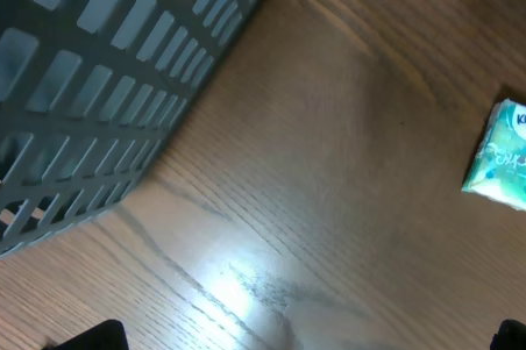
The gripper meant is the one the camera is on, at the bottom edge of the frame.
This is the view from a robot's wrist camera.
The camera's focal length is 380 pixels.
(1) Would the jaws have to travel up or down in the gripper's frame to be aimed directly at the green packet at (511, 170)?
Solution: down
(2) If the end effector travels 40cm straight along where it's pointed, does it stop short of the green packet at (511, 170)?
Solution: no
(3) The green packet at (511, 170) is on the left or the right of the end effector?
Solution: right
